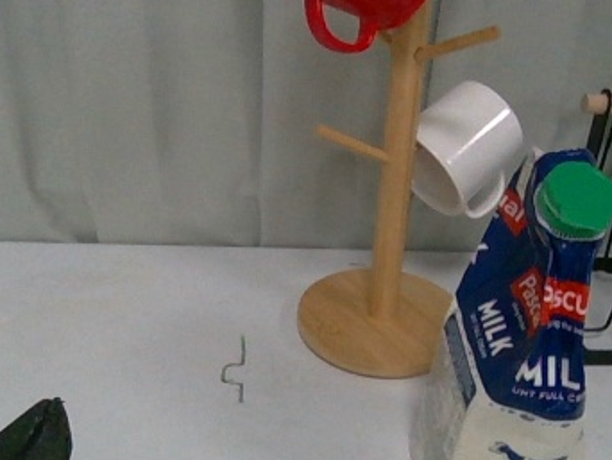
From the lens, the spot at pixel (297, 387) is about 19 inches away.
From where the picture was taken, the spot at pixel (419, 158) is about 19 inches away.
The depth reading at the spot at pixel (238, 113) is 22 inches.
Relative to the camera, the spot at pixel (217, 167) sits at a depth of 23 inches.
